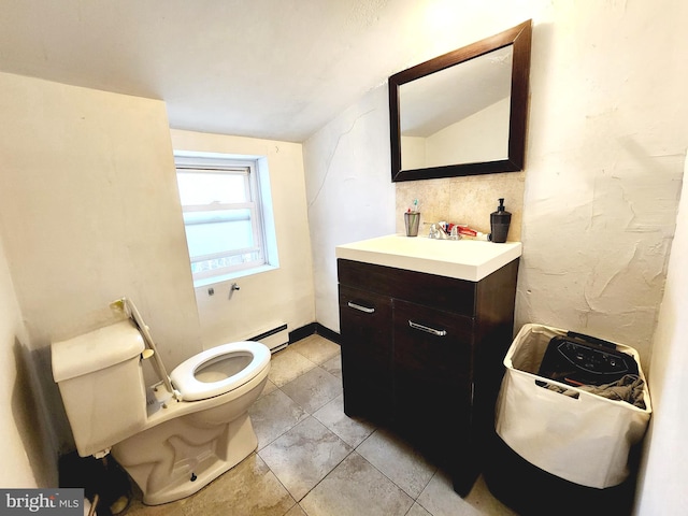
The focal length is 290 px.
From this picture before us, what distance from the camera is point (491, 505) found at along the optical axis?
1.08 m

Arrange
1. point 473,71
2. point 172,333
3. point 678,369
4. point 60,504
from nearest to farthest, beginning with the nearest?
point 678,369, point 60,504, point 473,71, point 172,333

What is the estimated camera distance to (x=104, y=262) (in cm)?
127

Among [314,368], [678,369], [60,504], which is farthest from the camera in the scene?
[314,368]

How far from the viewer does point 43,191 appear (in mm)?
1117

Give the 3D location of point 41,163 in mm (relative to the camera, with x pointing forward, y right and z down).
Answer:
(1104, -1153, -358)

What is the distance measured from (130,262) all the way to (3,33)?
2.75 ft

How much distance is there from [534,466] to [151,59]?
1957 mm

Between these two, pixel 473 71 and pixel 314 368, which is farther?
pixel 314 368

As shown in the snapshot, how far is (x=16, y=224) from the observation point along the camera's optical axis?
108cm

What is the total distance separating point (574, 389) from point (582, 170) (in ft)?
2.53

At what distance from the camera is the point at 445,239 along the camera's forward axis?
1.46 m

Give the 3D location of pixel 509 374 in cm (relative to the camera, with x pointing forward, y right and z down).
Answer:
(100, 57, 40)

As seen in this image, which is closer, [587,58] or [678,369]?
[678,369]

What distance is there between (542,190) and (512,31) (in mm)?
617

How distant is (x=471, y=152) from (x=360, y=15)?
2.33 feet

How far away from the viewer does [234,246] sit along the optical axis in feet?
6.88

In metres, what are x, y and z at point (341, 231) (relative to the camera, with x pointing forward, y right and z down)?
(2.01, -0.02, -0.18)

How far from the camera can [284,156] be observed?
204 cm

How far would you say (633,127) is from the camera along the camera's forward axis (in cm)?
96

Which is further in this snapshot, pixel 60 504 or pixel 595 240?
pixel 595 240

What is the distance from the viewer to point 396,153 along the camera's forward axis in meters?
1.57

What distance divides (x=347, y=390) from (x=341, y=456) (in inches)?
11.0
